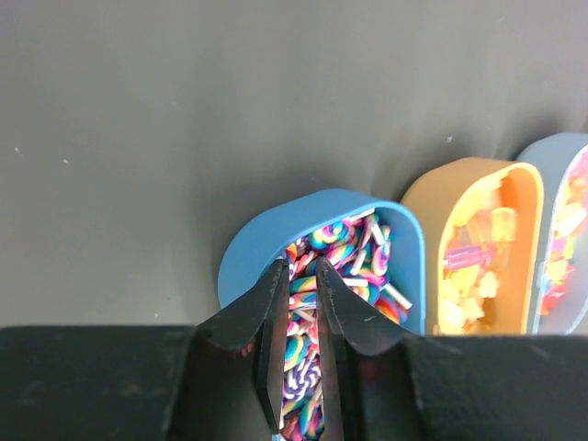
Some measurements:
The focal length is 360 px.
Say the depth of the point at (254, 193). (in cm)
17.2 cm.
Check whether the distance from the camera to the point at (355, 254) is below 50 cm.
Yes.
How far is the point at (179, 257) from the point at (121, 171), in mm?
45 mm.
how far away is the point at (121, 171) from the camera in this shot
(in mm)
140 mm.
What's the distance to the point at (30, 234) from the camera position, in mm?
130 mm.
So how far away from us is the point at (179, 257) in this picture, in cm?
16.2 cm.
